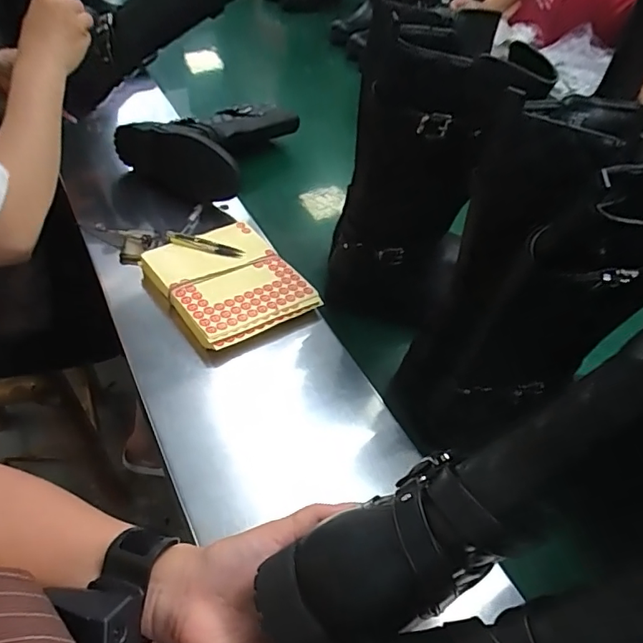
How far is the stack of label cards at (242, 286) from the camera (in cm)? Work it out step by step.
Edge pixels: (141, 258), (321, 302)
Real span ~ 23.4 cm
Span in the image = sqrt((321 - 141)**2 + (302 - 258)**2) = 185 px
Focal length ~ 500 px
Depth = focal length * real span / span in the image = 500 * 23.4 / 185 = 63.2 cm
